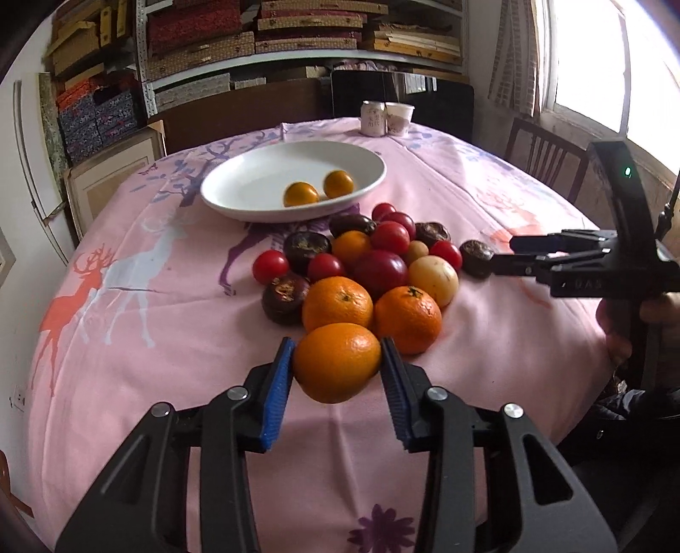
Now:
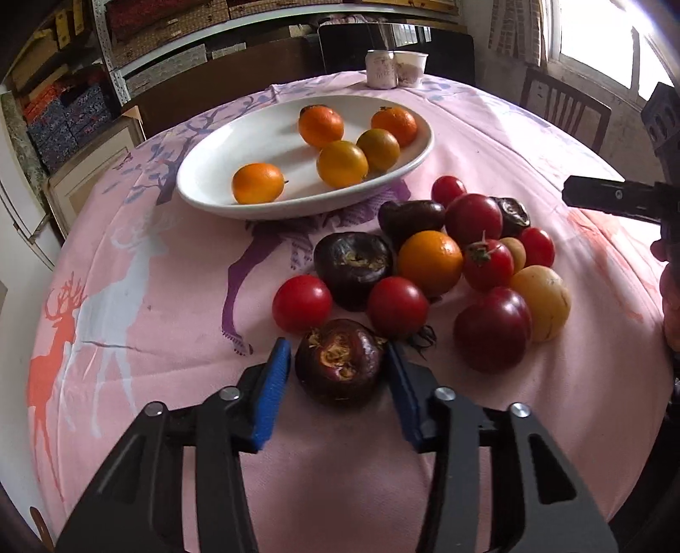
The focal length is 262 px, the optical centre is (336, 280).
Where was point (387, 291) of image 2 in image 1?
[317, 259]
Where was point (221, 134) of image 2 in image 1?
[234, 162]
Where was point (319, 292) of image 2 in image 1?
[281, 259]
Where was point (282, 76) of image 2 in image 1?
[295, 114]
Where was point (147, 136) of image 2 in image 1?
[168, 151]
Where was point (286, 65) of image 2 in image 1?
[300, 103]
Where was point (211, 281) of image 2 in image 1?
[217, 256]
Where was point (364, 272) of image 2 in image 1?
[310, 253]
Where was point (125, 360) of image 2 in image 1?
[144, 298]
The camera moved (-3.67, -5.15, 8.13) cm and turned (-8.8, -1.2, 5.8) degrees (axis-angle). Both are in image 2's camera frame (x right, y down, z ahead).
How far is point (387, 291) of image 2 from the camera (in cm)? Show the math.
Match in image 1: (317, 259)
Lens distortion: small
Corrected for the turn = (317, 259) rotated by (8.8, 1.2, -5.8) degrees = (318, 220)
Shift in y = 220 − 291 = -71 px
Pixels from centre = 220 − 280 = -60 px
Depth = (focal length × move down − pixels from centre × move ahead) / shift = (262 × (-5.15) − (-60) × 8.13) / (-71) = (-1349.3 − (-487.8)) / (-71) = -861.5 / (-71) = 12.1 cm
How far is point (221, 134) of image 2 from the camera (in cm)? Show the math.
Match in image 1: (234, 162)
Lens distortion: too large to triangulate
Depth ≈ 26.5 cm
